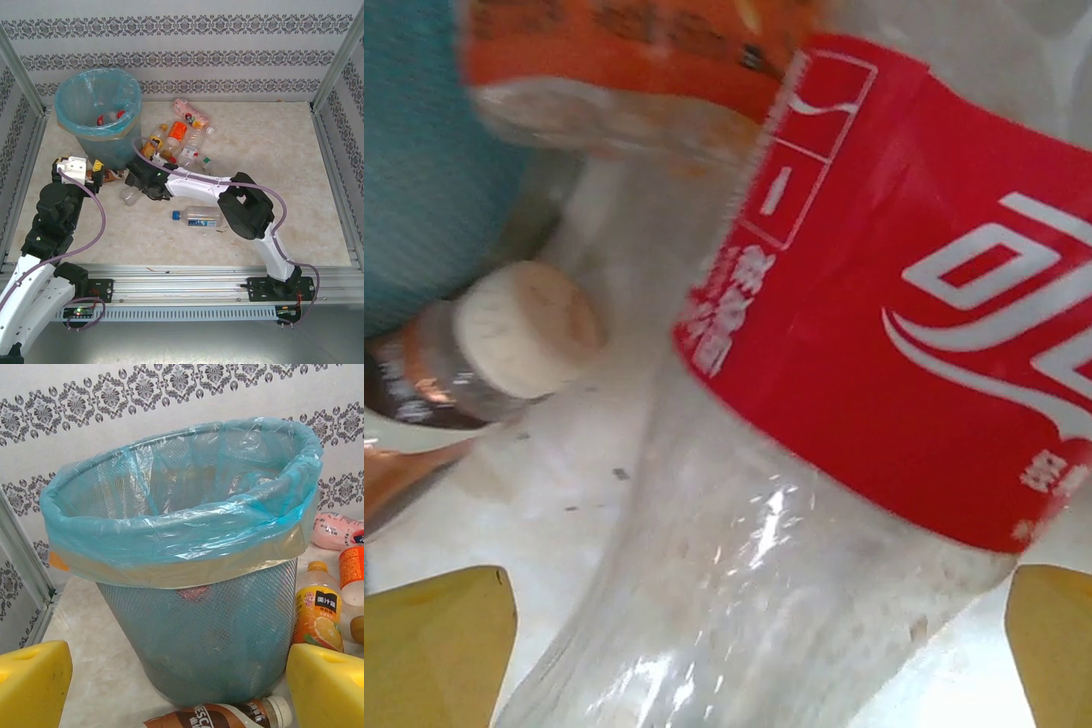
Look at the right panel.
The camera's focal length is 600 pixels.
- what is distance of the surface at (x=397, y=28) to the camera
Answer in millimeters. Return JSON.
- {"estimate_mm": 109}
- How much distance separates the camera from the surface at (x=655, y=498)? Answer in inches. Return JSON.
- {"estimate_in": 6.0}
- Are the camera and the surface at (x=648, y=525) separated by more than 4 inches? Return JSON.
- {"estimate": true}
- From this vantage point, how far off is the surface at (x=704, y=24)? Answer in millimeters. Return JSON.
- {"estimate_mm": 84}
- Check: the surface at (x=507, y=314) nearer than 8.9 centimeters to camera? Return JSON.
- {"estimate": false}
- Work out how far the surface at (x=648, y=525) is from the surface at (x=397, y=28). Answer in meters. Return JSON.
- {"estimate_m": 0.118}
